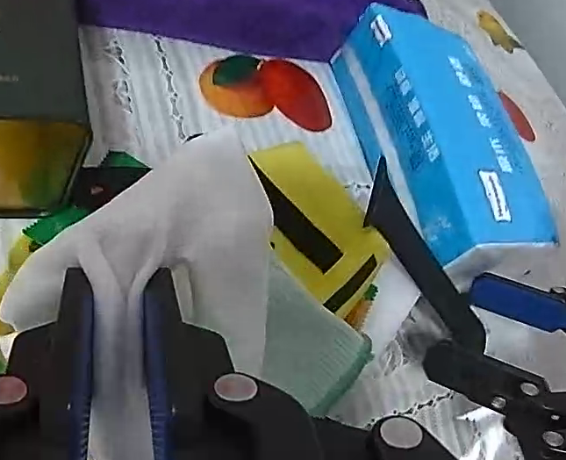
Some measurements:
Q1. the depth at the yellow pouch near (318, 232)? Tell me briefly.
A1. It's about 194 mm away.

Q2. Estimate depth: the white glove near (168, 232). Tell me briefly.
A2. Roughly 119 mm from the viewpoint.

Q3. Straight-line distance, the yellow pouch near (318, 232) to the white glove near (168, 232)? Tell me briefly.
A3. The distance is about 84 mm.

